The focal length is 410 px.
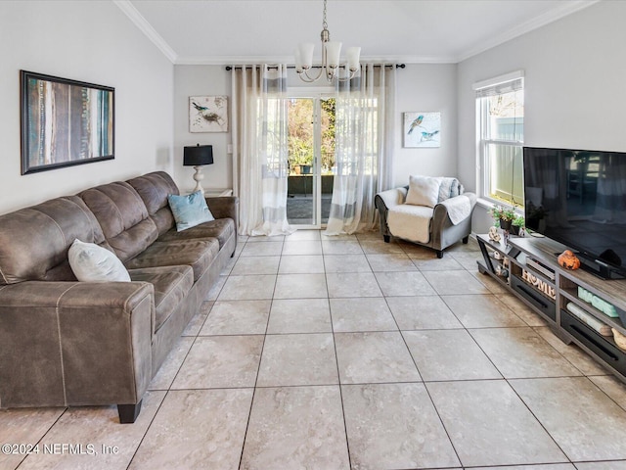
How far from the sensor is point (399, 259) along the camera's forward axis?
4715 mm

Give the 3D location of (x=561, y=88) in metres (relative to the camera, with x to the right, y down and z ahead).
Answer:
(2.20, -1.29, 3.63)

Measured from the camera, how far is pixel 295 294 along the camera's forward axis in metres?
3.68

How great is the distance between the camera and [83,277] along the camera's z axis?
224 centimetres

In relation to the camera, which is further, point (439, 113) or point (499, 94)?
point (439, 113)

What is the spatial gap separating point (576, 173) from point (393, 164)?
330cm

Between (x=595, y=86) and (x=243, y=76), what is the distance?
13.8 feet

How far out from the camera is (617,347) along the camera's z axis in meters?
2.27

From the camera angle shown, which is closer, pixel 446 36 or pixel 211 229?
pixel 211 229

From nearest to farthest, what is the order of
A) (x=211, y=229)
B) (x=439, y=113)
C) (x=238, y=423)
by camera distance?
1. (x=238, y=423)
2. (x=211, y=229)
3. (x=439, y=113)

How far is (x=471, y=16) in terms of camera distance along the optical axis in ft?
13.4

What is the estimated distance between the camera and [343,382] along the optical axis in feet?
7.62

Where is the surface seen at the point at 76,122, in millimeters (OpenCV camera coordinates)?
(-1828, -866, 3178)

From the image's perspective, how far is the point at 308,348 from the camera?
8.89 ft

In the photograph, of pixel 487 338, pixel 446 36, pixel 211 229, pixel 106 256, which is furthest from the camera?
pixel 446 36

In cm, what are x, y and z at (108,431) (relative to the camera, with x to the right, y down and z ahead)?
(-97, 92, 194)

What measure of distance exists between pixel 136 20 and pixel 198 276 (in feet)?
9.50

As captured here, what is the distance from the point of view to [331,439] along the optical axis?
6.15ft

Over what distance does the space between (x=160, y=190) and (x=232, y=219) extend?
0.84m

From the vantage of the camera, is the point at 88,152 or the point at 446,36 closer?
the point at 88,152

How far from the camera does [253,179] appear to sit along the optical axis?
5945 millimetres

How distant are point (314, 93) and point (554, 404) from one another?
4.97 m

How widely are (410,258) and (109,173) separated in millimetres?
3276
